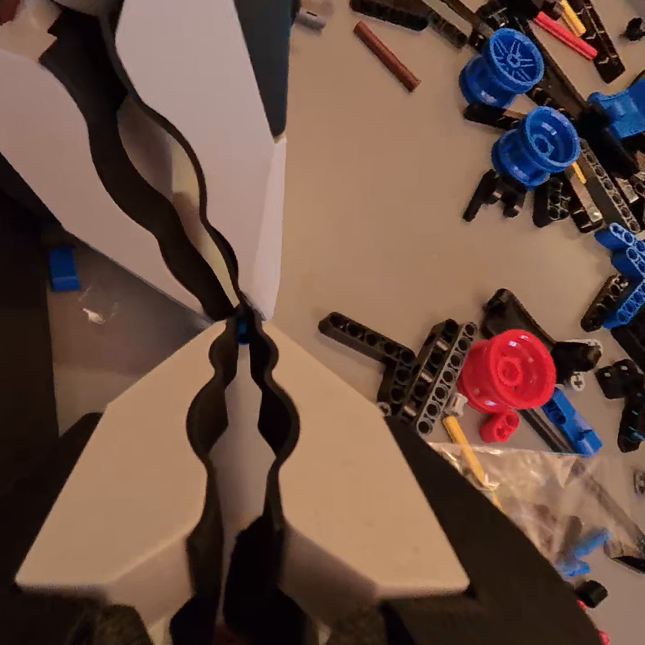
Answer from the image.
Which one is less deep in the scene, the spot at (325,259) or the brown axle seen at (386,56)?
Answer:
The spot at (325,259)
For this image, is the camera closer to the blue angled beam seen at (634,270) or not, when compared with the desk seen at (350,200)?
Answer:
No
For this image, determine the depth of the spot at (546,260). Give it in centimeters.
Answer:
About 24.9 cm
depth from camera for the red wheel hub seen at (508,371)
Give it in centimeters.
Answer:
About 20.3 cm
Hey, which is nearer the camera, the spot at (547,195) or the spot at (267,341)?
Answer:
The spot at (267,341)
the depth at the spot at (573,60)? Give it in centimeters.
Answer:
About 30.3 cm
